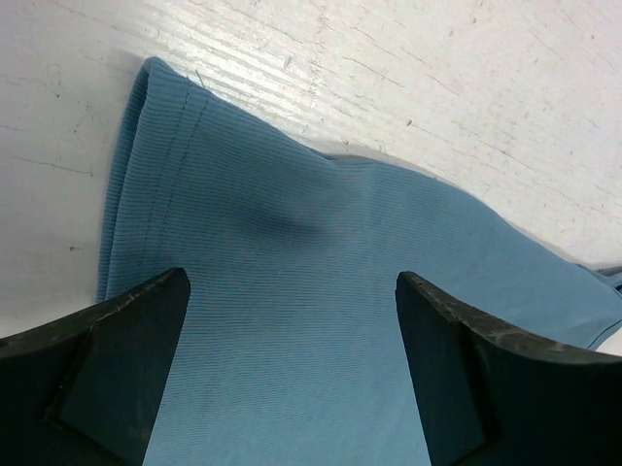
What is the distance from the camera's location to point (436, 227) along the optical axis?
21.3 centimetres

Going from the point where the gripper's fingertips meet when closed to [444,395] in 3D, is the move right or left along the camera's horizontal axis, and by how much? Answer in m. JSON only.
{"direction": "right", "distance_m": 0.042}

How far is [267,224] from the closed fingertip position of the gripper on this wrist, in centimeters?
2.9

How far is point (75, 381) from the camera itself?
0.260 ft

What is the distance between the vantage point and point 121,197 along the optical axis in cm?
13.5

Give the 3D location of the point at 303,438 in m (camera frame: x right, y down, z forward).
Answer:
(0.000, 0.124, 0.233)

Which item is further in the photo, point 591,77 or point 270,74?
point 591,77

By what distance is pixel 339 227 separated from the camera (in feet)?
0.602

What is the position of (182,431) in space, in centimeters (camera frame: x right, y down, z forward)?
(-6.1, 9.7, 18.9)

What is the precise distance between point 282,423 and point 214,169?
0.505ft

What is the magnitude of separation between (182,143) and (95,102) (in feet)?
0.097

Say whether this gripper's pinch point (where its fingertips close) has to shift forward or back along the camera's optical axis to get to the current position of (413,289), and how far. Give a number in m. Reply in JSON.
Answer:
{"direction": "back", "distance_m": 0.024}

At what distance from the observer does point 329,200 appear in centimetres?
17.2

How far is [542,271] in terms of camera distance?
27.3cm

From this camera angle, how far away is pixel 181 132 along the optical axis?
0.437 ft

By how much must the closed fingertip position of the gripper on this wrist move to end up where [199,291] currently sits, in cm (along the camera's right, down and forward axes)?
(-3.9, 0.7, 1.4)

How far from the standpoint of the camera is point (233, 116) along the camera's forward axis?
139 millimetres

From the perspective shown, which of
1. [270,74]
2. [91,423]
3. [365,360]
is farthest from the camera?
[365,360]

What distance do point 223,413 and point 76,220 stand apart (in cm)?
12.0

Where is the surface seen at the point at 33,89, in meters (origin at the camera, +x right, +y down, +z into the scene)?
(-0.083, -0.045, 0.116)

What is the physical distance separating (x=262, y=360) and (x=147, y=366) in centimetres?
8.7

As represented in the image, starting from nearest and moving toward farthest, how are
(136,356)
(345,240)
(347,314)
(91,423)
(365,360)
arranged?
1. (91,423)
2. (136,356)
3. (345,240)
4. (347,314)
5. (365,360)

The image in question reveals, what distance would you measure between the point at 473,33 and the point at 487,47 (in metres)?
0.012

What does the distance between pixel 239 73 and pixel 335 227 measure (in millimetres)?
80

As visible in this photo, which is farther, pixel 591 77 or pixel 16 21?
pixel 591 77

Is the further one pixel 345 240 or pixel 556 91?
pixel 556 91

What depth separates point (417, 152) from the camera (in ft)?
0.618
